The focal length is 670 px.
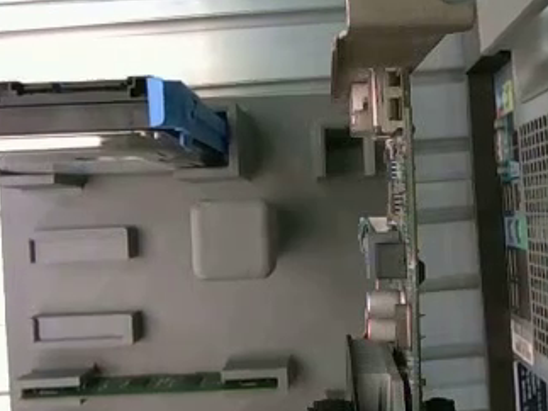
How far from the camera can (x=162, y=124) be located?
22.9 centimetres

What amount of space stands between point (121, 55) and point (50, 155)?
0.154m

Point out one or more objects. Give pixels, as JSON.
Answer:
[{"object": "gpu", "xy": [404, 243]}]

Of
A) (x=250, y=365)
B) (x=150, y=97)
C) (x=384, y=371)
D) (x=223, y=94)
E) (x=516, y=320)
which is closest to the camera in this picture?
(x=384, y=371)

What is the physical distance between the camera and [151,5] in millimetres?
397

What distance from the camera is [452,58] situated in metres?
0.376

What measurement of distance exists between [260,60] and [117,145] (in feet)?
0.524

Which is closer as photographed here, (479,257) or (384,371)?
(384,371)

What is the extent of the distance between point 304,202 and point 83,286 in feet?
0.435

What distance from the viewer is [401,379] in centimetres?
14.1

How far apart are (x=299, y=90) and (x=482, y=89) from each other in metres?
0.103

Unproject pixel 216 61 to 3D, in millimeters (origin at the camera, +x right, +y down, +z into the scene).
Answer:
(-32, -82, 392)

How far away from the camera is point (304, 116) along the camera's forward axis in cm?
38.0

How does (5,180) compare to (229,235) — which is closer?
(229,235)

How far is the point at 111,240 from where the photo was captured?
0.377 meters

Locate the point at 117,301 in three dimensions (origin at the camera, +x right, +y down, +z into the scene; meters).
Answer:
(-0.087, 0.054, 0.388)

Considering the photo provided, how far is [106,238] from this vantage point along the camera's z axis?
377mm

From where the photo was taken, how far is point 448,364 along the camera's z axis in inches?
14.84
